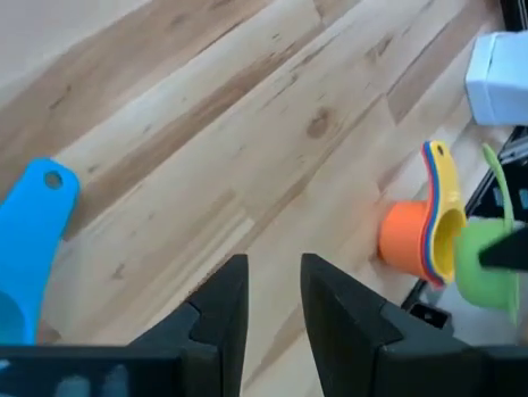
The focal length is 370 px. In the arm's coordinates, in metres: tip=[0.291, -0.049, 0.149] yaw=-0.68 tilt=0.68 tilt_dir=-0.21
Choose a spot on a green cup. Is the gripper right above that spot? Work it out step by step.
Green cup: pixel (486, 284)
Where the gripper would land: (118, 225)
Offset right in the picture ≈ 0.205 m
Offset up in the picture ≈ -0.042 m
Picture right, in the arm's axes = (cos(yaw), sin(yaw)) = (cos(-0.68), sin(-0.68)) = (0.778, -0.629)
Picture up, in the arm's axes = (-sin(yaw), cos(yaw)) = (0.629, 0.778)
Move = offset right × picture right + offset up × picture up = 0.205 × (0.778, -0.629) + (-0.042) × (0.629, 0.778) = (0.133, -0.162) m
Target = tip + move = (0.291, -0.049) + (0.133, -0.162) = (0.424, -0.211) m
Distance to move = √(0.133² + (-0.162)²) = 0.210 m
Lined up (within 0.02 m)? 0.210 ≥ 0.02, so no
